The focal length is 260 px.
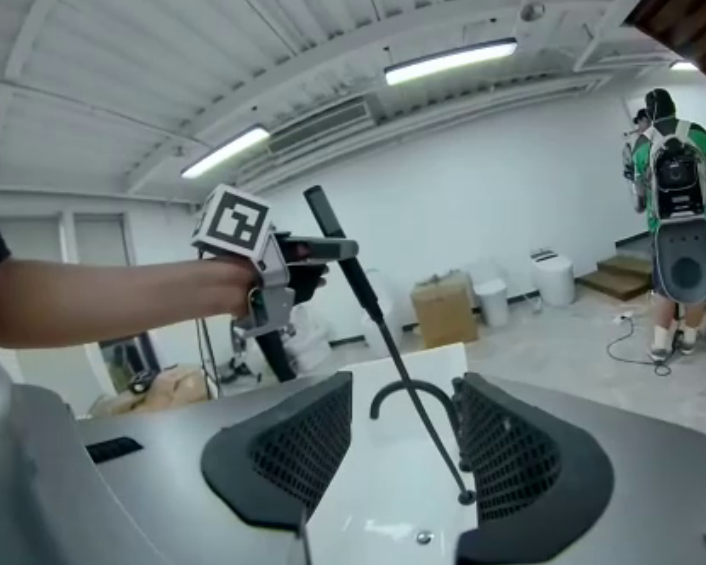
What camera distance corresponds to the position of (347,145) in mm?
2823

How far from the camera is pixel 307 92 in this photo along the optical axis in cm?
219.8

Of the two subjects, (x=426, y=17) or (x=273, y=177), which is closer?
(x=426, y=17)

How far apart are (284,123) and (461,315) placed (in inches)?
105.26

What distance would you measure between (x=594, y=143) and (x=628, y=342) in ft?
9.030

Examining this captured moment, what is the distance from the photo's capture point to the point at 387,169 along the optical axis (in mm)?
3124

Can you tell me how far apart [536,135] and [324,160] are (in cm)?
279.9

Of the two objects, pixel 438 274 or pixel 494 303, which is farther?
pixel 438 274

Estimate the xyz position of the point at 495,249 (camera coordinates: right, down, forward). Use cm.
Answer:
(177.4, -39.4, 286.6)

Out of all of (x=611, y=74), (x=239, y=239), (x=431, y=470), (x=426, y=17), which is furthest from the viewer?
(x=611, y=74)

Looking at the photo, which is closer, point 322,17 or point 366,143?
point 322,17

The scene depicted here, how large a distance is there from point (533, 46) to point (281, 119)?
2881 millimetres

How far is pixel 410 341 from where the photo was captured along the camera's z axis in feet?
10.456

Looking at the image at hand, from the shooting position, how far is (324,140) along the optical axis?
9.147 ft

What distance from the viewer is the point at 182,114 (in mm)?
2010

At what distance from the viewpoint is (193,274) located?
0.830 ft

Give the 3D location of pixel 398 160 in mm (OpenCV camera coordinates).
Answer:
(556, -1572, 3053)

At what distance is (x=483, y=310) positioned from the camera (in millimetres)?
2593

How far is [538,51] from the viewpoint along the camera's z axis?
170.1cm

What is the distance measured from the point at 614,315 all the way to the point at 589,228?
1495 millimetres

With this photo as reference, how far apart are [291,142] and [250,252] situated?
2987mm

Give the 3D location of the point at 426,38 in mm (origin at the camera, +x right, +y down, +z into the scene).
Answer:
(540, -2141, 1612)

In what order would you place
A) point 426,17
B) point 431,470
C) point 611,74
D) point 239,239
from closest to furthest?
1. point 239,239
2. point 431,470
3. point 426,17
4. point 611,74
